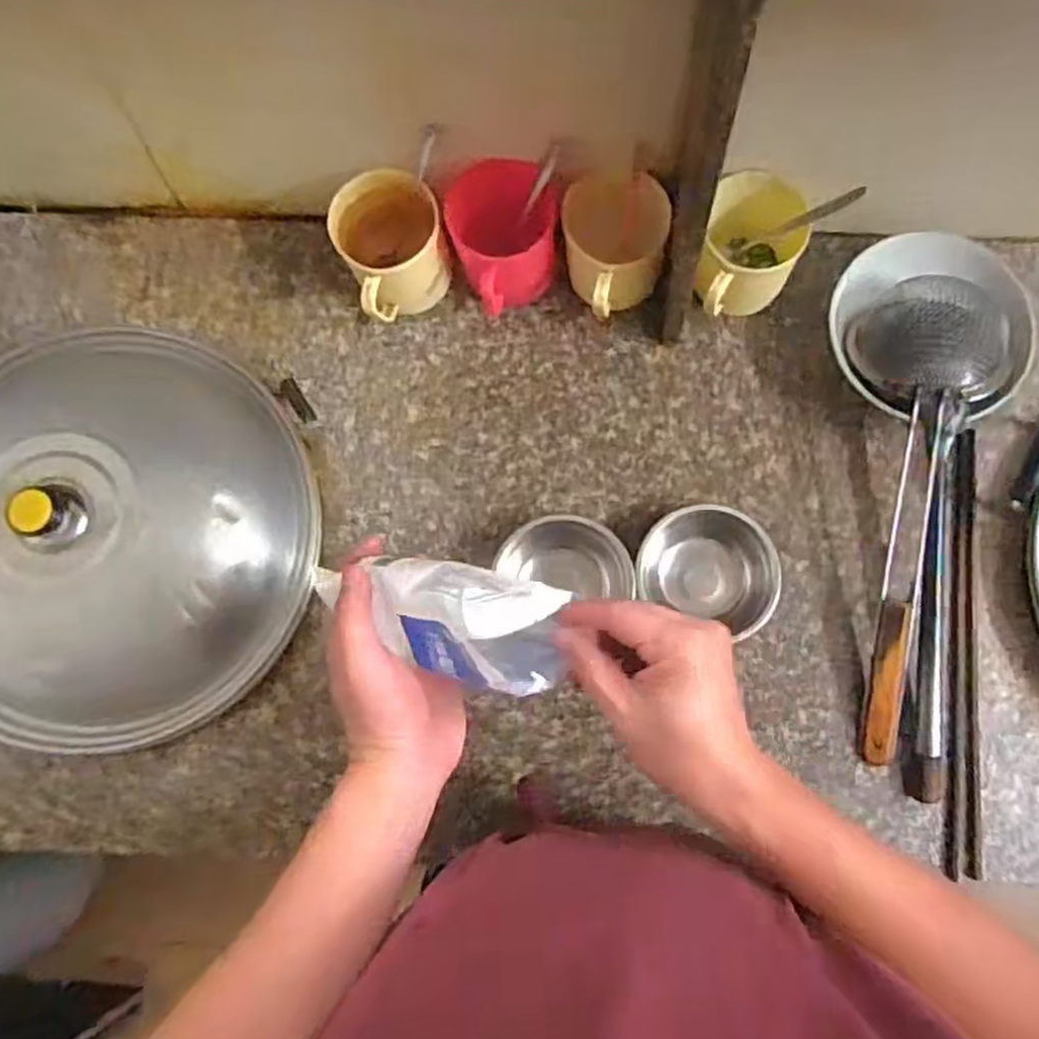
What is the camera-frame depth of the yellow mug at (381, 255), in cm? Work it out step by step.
Edges: (369, 170), (411, 316)
True size parallel to the image plane ≈ 14.3 cm
Size in pixels = √((411 − 369)² + (316 − 170)²) = 152 px
Focal length ≈ 760 px
Distance = focal length × true size ÷ size in pixels = 760 × 14.3 ÷ 152 = 71.5 cm
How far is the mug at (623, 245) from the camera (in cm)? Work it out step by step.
Edges: (606, 172), (606, 319)
True size parallel to the image plane ≈ 13.9 cm
Size in pixels = 319 − 172 = 147 px
Distance = focal length × true size ÷ size in pixels = 760 × 13.9 ÷ 147 = 71.9 cm
